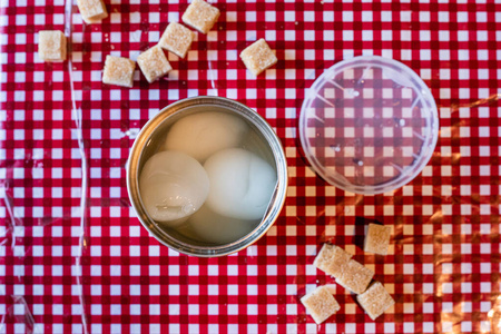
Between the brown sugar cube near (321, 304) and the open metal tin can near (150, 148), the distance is 128 millimeters.
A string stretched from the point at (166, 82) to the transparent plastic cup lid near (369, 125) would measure 115 millimeters.
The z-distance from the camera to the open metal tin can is 372 millimeters.
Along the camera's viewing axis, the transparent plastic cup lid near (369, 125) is 416 millimeters out.
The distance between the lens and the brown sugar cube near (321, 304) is 410 millimeters.
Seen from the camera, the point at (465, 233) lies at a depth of 418 millimeters.
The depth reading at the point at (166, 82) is 415 millimeters.
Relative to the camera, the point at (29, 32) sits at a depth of 418 millimeters.
